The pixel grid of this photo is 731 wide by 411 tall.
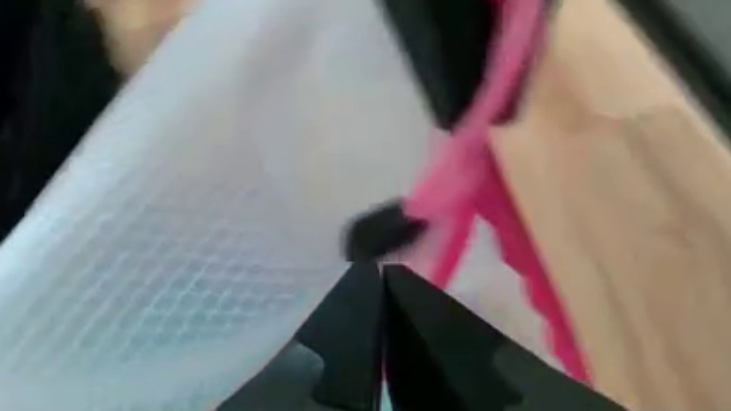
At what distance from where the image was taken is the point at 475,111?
0.121 metres

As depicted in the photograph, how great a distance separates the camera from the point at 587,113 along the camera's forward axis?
26.6 centimetres

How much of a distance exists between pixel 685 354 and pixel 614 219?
0.054 m

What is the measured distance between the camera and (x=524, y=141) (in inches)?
10.48

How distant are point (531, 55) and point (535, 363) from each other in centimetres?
6.7

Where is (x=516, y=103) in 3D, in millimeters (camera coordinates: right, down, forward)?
(30, -21, 124)

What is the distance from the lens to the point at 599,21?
296 mm

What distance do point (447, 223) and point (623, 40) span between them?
20.2 cm

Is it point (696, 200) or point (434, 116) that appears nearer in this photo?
point (434, 116)

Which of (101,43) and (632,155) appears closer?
(632,155)

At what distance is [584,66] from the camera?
281mm

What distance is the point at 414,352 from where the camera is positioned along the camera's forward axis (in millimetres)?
81

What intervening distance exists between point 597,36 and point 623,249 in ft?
0.384

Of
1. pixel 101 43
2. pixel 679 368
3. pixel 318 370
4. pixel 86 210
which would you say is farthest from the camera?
pixel 101 43

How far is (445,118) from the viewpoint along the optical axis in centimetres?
12.5

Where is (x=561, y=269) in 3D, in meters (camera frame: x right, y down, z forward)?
(0.072, 0.023, 0.227)

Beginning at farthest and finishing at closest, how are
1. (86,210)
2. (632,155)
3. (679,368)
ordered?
(632,155), (679,368), (86,210)

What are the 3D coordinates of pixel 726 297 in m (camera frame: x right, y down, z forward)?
(0.118, 0.030, 0.206)

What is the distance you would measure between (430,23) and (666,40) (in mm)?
212

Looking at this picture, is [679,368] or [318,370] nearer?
[318,370]

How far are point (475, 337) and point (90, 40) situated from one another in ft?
1.020

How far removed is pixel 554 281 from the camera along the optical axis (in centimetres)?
22.5

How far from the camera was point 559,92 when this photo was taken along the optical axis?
276mm
